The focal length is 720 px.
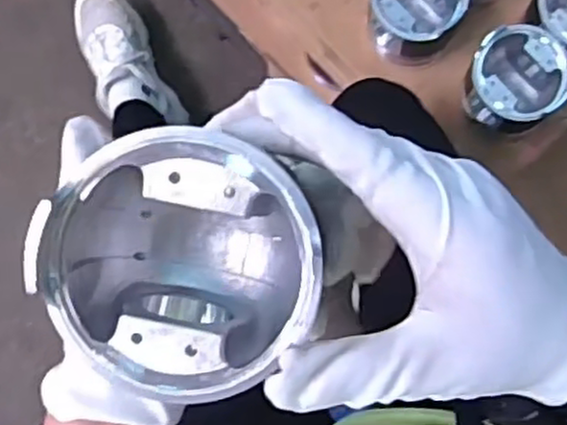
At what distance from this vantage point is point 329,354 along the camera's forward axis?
0.250 meters

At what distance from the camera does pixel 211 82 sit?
1173 mm

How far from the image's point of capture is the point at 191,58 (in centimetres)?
117.0

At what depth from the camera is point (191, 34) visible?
3.821 feet

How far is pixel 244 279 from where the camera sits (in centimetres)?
32.0

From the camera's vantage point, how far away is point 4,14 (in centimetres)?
120.8

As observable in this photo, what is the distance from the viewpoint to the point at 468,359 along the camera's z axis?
260 millimetres

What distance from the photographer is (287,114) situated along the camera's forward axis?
0.824ft

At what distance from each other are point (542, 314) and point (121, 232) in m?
0.173

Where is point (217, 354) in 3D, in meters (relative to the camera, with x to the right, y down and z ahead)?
(-0.023, 0.052, 0.267)

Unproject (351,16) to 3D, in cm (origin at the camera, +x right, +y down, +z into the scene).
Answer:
(8.4, -22.6, 83.6)

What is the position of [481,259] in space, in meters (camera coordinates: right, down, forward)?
(0.072, 0.017, 0.252)

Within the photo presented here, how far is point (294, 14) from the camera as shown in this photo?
32.75 inches

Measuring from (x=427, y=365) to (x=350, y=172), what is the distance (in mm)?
75

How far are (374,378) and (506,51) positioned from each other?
588mm
